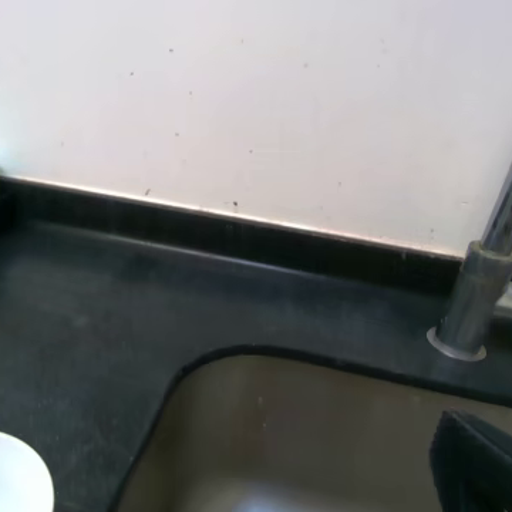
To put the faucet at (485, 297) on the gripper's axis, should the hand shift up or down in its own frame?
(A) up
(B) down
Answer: B
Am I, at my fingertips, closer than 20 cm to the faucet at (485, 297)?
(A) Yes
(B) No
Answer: B
